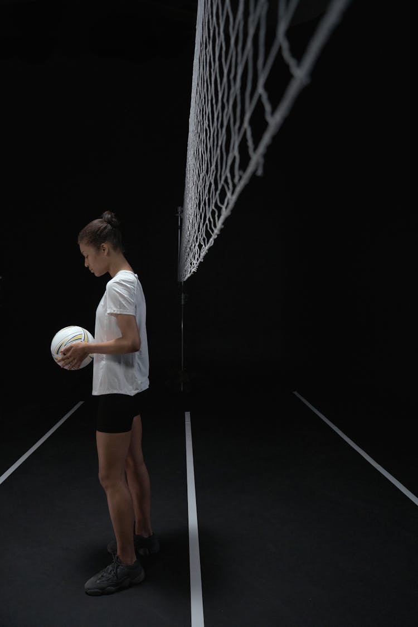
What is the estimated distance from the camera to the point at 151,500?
2.61 m

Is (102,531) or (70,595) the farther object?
(102,531)

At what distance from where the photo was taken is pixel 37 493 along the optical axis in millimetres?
2656

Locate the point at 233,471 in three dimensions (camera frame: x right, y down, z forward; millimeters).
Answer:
(158, 1029, 3070)

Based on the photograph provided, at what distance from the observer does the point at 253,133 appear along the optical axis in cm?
604

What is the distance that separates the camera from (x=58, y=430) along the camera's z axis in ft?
12.8

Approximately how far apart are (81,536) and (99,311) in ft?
3.81

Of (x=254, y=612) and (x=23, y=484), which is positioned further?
(x=23, y=484)

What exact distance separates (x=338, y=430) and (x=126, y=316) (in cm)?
287

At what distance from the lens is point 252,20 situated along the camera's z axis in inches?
29.2

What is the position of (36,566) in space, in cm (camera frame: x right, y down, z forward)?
(-71, 105, 195)

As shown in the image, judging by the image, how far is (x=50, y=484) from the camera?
280 cm

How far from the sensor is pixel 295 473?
3.03 m

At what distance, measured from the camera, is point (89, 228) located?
1.79 metres

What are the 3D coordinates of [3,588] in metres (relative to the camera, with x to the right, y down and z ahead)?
(-0.79, 1.05, 1.80)

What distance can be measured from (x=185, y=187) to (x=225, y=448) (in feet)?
6.80

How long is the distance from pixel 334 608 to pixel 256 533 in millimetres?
607

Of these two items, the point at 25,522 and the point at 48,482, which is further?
the point at 48,482

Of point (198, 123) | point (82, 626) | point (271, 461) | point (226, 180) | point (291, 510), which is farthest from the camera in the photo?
point (226, 180)

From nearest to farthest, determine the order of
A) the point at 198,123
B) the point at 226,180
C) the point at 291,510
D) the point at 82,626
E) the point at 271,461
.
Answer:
the point at 82,626
the point at 198,123
the point at 291,510
the point at 271,461
the point at 226,180

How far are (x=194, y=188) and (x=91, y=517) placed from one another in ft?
5.98

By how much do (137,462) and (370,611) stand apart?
1.02m

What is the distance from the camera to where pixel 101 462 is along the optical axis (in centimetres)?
171
